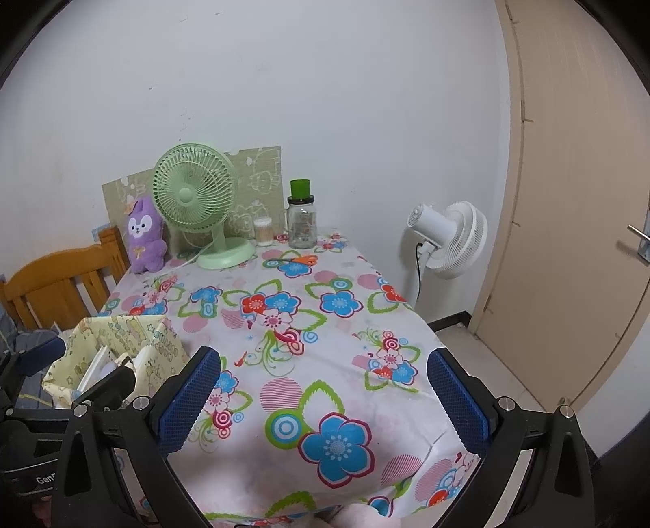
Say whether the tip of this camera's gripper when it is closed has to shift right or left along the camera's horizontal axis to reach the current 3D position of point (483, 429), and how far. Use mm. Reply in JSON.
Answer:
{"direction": "right", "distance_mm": 49}

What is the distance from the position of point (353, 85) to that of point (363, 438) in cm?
86.7

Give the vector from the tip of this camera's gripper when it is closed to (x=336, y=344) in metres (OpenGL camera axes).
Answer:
(0.019, -0.067, -0.253)

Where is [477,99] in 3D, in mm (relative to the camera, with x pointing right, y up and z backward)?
(652, 756, -700)

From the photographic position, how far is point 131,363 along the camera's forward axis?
10.59 inches

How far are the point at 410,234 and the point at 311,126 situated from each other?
1.827 feet

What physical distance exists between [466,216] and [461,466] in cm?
73.4

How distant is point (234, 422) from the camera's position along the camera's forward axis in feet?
0.86

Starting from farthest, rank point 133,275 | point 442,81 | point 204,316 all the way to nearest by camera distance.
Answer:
point 442,81
point 133,275
point 204,316

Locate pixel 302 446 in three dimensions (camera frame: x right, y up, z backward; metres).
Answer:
(-0.024, -0.192, -0.240)

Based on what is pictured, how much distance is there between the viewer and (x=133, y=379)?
0.11 m

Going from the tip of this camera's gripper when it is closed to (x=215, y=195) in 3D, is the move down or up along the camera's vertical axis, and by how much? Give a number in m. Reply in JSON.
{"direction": "up", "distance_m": 0.215}

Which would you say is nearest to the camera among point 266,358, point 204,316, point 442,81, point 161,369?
point 161,369

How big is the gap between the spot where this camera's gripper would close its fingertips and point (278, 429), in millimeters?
202

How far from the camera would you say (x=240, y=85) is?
52.3cm

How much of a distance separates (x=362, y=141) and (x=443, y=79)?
458 millimetres

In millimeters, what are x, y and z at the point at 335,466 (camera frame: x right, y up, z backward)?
(14, -206, -216)

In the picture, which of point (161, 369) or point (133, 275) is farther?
point (133, 275)

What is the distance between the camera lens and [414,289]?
110.0 cm

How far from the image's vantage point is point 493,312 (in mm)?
1150

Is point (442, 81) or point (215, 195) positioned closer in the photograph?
point (215, 195)

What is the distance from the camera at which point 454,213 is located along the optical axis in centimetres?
76.8

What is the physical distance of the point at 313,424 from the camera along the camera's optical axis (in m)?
0.27

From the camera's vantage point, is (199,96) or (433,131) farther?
(433,131)

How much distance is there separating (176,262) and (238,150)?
37.4cm

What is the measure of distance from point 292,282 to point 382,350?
256mm

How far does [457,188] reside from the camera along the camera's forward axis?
899mm
